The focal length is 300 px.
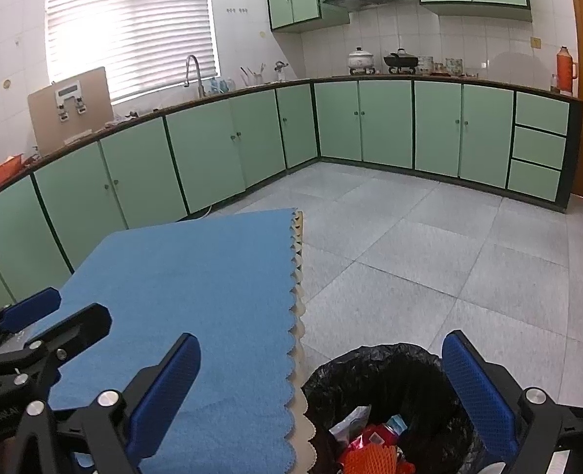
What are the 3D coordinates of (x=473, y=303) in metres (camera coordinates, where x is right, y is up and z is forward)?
(0.690, -0.251, 0.978)

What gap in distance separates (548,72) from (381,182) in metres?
1.692

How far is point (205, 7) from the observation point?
1.981 m

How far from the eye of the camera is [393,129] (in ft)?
6.860

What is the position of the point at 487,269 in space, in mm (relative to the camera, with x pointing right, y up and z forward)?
(862, -141, 1121)

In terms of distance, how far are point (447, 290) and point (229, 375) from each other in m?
1.020

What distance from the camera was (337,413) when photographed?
0.553m

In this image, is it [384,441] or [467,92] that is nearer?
[384,441]

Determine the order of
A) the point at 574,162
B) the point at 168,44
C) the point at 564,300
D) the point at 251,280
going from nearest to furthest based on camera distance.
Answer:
the point at 251,280, the point at 564,300, the point at 574,162, the point at 168,44

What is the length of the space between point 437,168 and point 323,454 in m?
2.033

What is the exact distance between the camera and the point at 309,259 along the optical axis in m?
1.427

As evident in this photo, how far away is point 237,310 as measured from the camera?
420mm

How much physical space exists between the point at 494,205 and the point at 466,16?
5.259ft

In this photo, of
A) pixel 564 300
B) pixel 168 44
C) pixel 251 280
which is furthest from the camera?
pixel 168 44

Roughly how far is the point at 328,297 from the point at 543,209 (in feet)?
5.287

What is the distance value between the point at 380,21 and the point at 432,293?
8.135 ft

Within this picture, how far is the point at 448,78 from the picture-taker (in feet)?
5.262

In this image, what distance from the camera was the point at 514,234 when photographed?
1.310 metres

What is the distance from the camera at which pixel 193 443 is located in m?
0.242

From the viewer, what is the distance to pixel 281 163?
2.423 meters

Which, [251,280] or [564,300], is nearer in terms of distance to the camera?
[251,280]

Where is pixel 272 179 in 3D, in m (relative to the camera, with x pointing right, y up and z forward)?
(-0.164, 0.474, 2.464)

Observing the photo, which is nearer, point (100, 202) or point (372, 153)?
point (100, 202)
